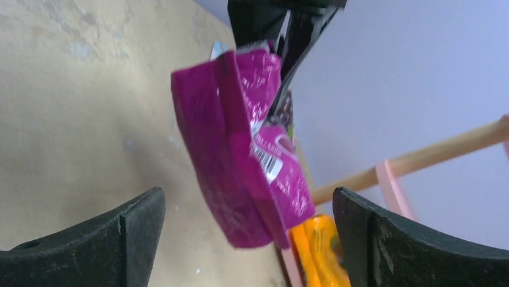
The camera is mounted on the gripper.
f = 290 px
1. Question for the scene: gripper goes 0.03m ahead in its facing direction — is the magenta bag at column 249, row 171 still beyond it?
No.
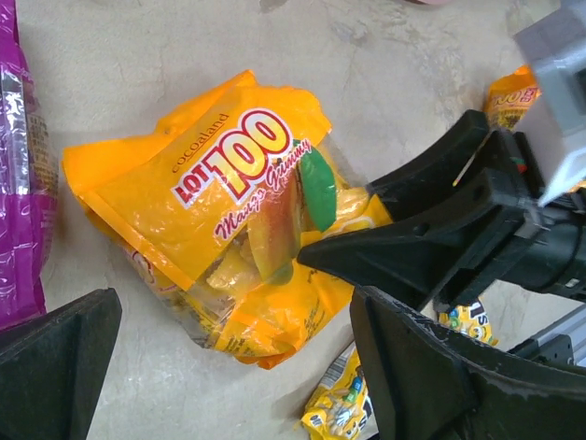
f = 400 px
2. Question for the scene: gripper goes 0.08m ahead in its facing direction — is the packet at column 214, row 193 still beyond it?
No.
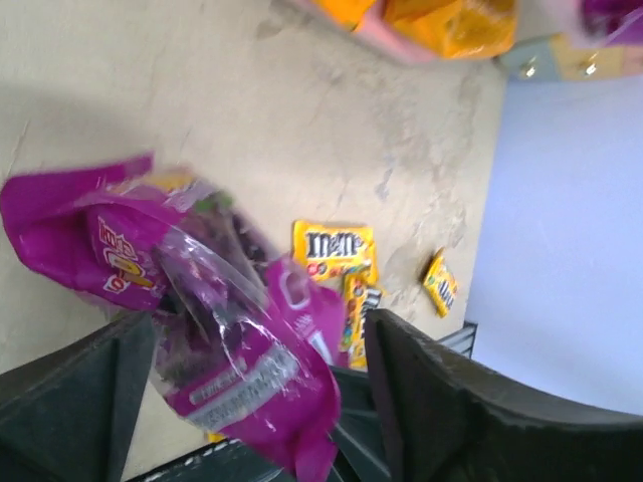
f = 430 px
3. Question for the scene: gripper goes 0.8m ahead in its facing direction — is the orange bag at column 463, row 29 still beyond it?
No.
